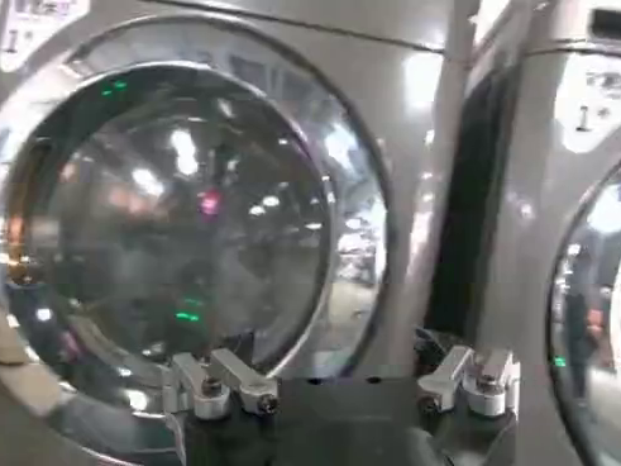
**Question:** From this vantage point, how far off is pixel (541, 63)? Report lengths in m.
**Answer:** 0.537 metres.

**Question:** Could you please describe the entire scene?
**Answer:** Two silver, front-loading laundry machines stand side by side with a dark gap between them, and the one on the right is only partly in view. Their round glass doors reflect bright lights and the surroundings, and white labels bearing the numeral 1 are visible above the doors. A gripper with a dark body and light-coloured jointed parts appears at the bottom of the slightly blurry image.

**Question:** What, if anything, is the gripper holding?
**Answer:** Nothing visible.

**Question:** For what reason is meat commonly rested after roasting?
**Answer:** Resting allows the meat to retain more of its juices when it is carved.

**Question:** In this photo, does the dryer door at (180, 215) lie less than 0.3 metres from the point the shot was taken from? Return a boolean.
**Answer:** False

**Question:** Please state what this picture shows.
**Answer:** The picture shows a robotic gripper in front of silver front-loading laundry machines with round, reflective glass doors.

